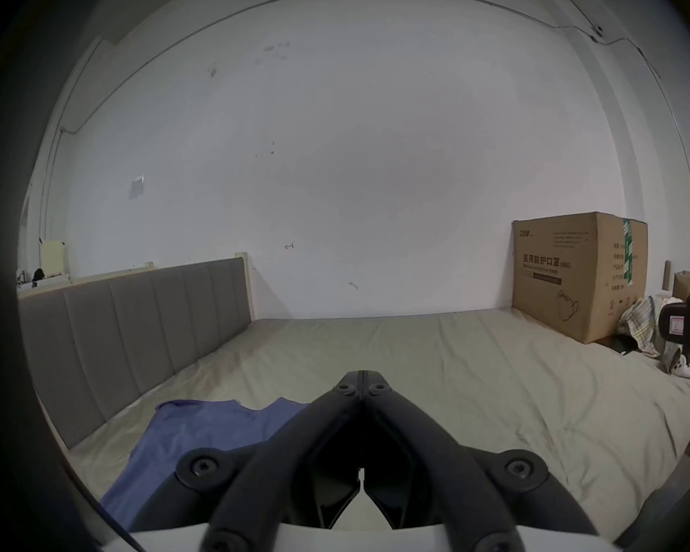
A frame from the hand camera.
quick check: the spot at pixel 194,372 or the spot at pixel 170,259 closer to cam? The spot at pixel 194,372
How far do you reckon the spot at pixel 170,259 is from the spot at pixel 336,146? 130.7 centimetres
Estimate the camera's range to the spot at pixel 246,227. 120.9 centimetres
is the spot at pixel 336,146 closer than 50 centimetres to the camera No
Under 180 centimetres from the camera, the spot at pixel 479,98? Yes
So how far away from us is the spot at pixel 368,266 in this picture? 117.2 centimetres
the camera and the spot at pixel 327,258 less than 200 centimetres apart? Yes
